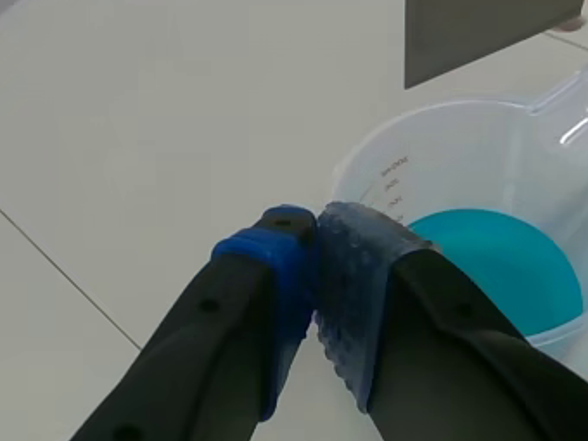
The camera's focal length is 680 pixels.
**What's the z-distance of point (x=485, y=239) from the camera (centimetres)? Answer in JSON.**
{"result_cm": 27.8}

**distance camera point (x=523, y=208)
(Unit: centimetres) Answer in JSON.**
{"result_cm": 27.1}

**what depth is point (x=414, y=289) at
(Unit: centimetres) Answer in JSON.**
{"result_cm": 8.4}

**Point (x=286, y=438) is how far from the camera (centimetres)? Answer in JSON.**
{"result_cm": 27.3}

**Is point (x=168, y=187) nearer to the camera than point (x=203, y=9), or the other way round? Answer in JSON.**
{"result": "point (x=168, y=187)"}

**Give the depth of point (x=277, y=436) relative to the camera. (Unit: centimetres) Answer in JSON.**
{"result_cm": 27.4}

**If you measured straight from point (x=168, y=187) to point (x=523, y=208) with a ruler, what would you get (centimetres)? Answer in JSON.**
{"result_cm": 17.8}

